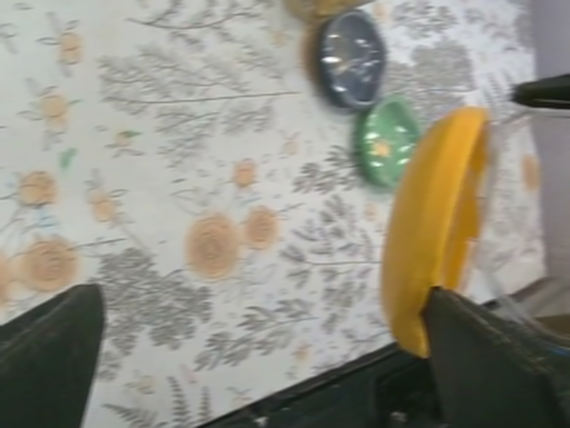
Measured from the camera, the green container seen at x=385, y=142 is 48.9 centimetres away.
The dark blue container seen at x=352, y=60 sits 45.5 centimetres from the camera.
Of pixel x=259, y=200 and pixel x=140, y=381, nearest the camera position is pixel x=140, y=381.
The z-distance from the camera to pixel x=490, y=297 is 62.2 centimetres.
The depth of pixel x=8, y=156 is 29.4 centimetres.
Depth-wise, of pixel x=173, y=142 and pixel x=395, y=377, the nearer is pixel x=173, y=142.
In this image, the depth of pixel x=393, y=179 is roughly 49.0 centimetres.
